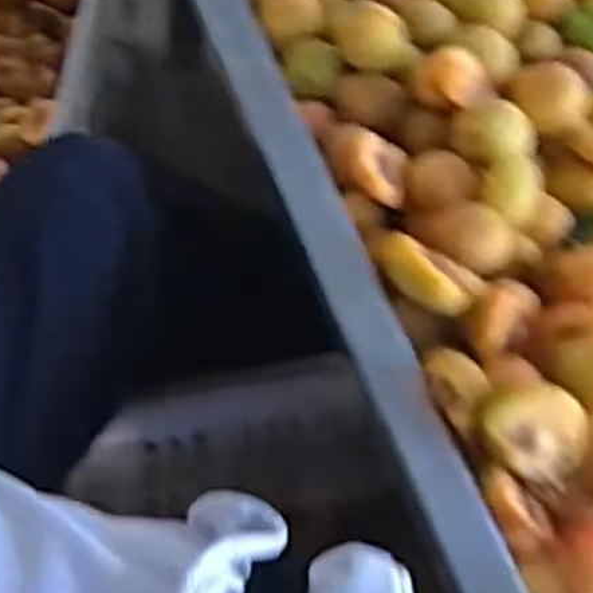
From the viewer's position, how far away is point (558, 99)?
1.887 feet

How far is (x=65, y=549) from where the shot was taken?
0.33 m

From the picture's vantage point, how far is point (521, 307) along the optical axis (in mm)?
498

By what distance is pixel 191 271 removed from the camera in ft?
2.17

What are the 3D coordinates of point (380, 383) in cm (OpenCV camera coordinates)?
(3.8, 3.9, 47.3)

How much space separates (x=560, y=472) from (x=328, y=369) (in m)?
0.24

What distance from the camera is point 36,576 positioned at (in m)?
0.32

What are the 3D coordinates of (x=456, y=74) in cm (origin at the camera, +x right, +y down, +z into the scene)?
(8.8, -12.5, 55.4)

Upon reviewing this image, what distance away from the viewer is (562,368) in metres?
0.50

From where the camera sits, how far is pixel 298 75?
0.59 meters

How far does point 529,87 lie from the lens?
582 mm

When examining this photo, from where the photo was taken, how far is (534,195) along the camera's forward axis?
1.771 ft

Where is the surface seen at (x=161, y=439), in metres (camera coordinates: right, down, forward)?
(-0.095, 0.099, 0.688)
